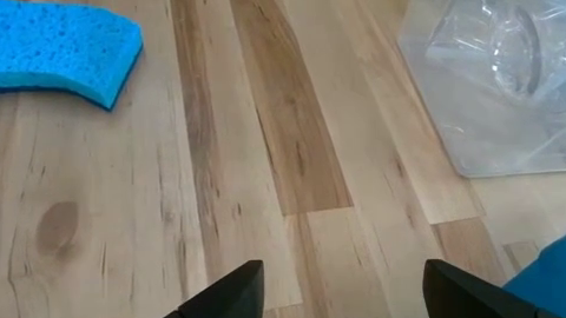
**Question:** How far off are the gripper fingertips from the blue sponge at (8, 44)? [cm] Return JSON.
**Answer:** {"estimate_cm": 23.2}

